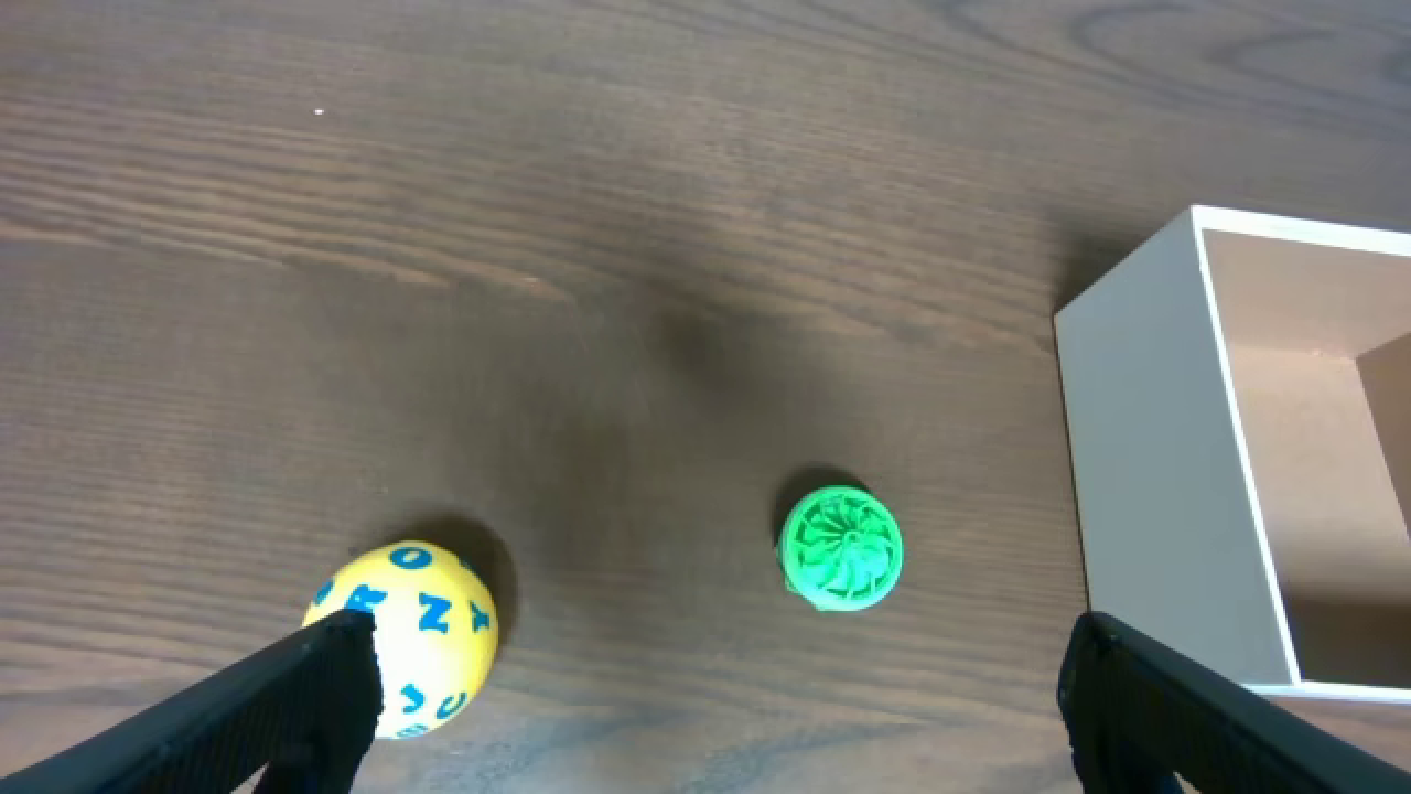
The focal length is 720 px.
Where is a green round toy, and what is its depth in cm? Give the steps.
Pixel: (841, 539)
Opposite edges: (777, 548), (902, 548)
Span in pixels = 902 − 777 = 125 px
Actual span ≈ 5.3 cm
Depth = focal length × actual span / span in pixels = 720 × 5.3 / 125 = 30.5 cm
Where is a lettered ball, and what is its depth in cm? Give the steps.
Pixel: (408, 583)
Opposite edges: (363, 557), (463, 709)
Span in pixels = √((463 − 363)² + (709 − 557)²) = 182 px
Actual span ≈ 6.3 cm
Depth = focal length × actual span / span in pixels = 720 × 6.3 / 182 = 24.9 cm
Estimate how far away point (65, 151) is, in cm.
34.5
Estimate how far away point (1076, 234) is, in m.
0.413
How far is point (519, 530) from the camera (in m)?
0.310
